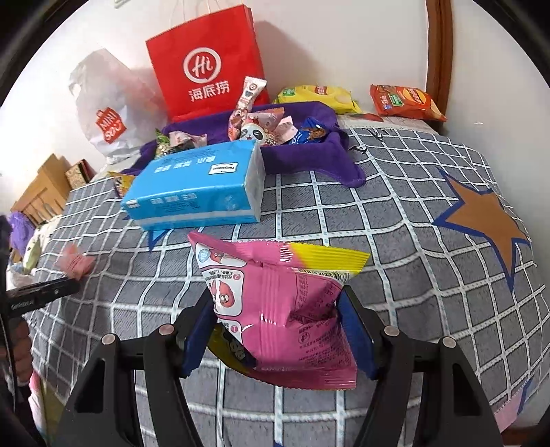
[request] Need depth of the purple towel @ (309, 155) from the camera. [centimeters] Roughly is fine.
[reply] Maybe 24 cm.
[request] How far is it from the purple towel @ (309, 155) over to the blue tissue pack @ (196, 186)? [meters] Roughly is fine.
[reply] ~0.14 m
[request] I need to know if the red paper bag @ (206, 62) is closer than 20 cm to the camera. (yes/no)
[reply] no
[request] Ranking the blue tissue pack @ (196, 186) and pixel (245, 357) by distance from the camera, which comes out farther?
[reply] The blue tissue pack @ (196, 186), by depth.
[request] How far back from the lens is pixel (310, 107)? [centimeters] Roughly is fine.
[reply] It's 36 cm away.
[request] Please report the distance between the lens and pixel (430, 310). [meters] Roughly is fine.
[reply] The depth is 0.12 m.
